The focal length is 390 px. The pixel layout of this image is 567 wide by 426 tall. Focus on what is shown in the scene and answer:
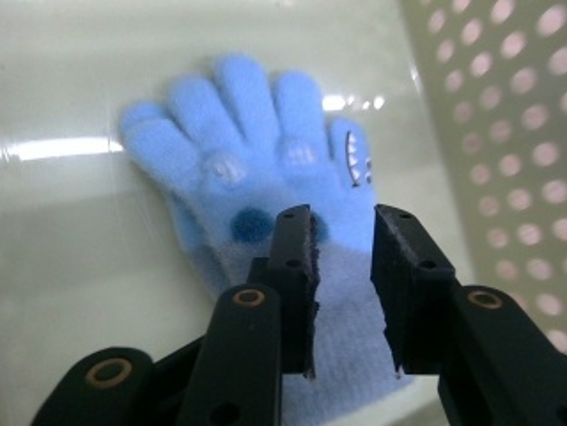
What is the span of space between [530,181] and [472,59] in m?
0.059

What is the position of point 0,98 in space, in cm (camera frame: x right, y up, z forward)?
(-9.7, 3.9, 13.8)

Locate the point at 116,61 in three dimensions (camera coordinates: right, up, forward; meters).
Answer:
(-0.064, 0.058, 0.152)

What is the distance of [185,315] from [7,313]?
5.5cm

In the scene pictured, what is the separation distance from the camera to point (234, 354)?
0.057m

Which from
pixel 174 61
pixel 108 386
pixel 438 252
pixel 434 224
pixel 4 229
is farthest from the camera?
pixel 434 224

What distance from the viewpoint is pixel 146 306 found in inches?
5.63

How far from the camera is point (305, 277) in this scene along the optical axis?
2.97 inches

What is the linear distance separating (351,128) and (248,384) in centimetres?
12.6

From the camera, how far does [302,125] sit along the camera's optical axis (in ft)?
0.497

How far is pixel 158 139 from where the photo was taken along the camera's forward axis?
136 mm

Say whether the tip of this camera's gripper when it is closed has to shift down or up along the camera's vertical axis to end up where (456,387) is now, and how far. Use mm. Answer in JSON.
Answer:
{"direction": "down", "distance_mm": 24}

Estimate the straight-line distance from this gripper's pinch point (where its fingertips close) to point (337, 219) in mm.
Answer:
30

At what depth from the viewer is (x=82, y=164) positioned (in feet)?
0.470

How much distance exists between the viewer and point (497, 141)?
0.159 meters

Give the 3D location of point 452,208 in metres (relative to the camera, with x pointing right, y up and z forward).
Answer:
(0.085, 0.002, 0.187)

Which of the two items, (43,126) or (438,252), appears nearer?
(438,252)

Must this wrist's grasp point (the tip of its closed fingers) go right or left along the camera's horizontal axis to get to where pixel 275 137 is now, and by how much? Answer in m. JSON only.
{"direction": "left", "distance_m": 0.020}

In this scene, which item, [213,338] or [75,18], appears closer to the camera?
[213,338]

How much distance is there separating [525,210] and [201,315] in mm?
138

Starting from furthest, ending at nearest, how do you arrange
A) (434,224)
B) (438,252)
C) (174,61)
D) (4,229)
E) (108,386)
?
(434,224) > (174,61) > (4,229) > (438,252) > (108,386)

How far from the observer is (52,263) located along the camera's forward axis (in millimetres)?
136

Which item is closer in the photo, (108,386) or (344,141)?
(108,386)

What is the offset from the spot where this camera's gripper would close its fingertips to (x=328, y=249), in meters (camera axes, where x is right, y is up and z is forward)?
(-0.002, -0.005, 0.019)

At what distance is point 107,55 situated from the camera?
151mm

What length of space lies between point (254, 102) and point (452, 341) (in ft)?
0.363

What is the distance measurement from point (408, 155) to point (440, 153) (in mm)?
17
